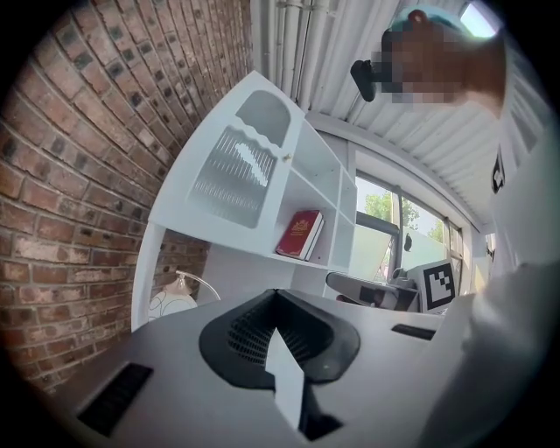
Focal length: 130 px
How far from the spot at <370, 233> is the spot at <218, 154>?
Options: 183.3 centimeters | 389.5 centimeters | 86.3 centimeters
183.3 centimeters

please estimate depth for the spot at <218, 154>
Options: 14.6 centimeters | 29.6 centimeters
29.6 centimeters

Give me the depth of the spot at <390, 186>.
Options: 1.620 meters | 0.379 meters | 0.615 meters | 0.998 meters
1.620 meters

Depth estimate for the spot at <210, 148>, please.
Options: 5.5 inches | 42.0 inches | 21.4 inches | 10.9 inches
10.9 inches

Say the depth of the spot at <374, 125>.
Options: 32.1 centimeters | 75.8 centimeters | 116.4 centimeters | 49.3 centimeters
116.4 centimeters

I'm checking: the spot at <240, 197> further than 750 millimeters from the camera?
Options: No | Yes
No

